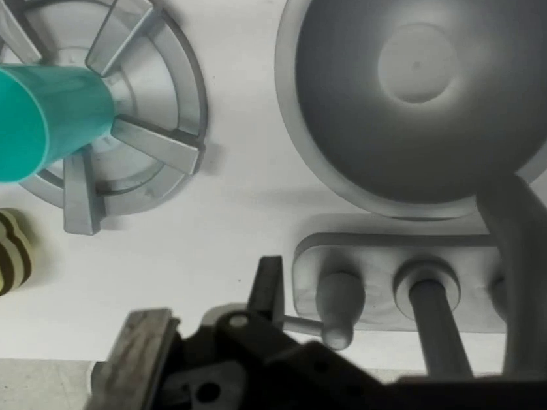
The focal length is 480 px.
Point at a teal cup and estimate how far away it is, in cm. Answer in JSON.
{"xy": [69, 105], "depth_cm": 22.3}
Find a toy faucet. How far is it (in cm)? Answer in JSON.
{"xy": [439, 326], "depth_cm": 23.1}
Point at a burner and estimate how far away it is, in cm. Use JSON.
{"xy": [192, 95], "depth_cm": 25.9}
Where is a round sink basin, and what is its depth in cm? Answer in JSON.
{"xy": [291, 99], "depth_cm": 25.1}
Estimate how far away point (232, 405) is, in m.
0.115
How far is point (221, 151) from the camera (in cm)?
27.6
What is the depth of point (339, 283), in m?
0.270
